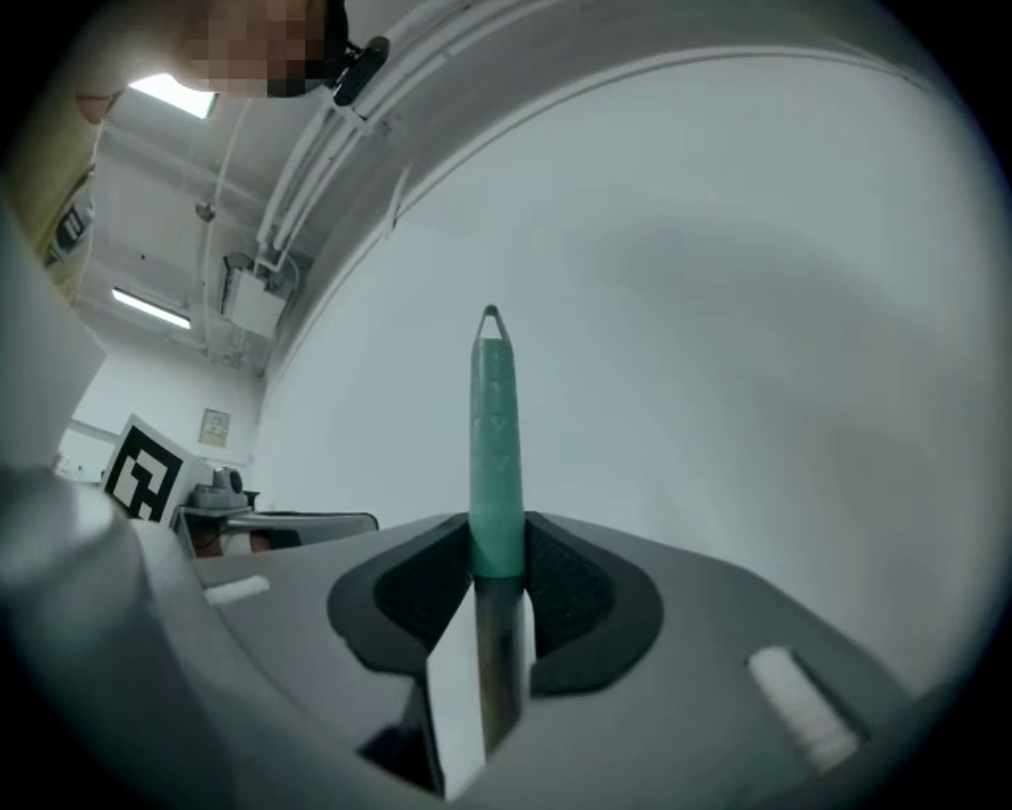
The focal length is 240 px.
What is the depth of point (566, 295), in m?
0.222
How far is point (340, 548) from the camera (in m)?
0.060
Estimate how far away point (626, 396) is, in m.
0.170
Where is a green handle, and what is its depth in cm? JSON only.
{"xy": [497, 495], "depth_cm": 9.4}
